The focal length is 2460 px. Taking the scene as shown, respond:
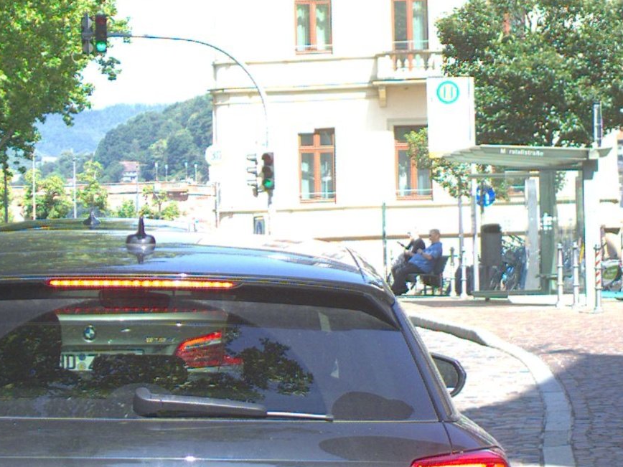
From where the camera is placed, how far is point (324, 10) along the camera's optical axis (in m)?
69.5

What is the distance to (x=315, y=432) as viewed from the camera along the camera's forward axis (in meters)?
4.99

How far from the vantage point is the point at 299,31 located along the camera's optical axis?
227 feet

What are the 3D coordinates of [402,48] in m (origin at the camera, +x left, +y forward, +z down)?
(-2.53, 68.93, -5.13)

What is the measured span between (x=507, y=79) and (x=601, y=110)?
185 centimetres

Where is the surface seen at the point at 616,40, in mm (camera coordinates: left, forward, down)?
(-5290, 43161, -3332)

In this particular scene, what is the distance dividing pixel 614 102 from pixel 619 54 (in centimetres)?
87

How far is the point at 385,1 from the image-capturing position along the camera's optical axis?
69010 millimetres

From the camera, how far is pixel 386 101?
69016 millimetres

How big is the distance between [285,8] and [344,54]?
2119 mm

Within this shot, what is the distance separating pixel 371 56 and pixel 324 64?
1.36 meters

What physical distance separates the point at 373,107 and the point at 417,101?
122cm

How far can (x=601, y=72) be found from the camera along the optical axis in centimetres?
4371

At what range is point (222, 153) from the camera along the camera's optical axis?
226ft

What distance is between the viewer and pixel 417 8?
227 feet

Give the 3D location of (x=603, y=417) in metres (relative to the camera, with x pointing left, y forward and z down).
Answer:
(-2.11, 17.90, 1.32)

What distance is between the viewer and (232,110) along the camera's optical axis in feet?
226
